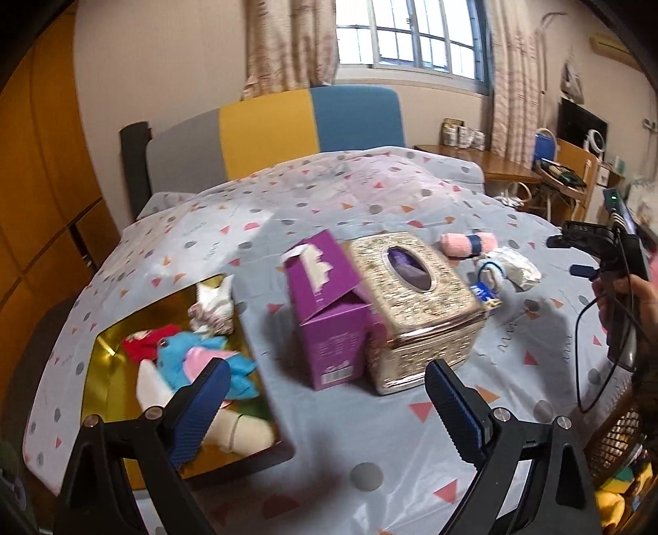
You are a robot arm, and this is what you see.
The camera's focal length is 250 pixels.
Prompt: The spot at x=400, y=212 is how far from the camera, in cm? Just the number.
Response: 57

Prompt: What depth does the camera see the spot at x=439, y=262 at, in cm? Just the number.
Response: 26

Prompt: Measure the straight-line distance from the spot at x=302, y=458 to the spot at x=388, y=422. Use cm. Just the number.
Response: 10

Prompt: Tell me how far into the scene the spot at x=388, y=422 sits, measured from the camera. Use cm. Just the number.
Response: 23

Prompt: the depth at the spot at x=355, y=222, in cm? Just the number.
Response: 57

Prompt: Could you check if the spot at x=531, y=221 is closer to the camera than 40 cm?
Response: No.

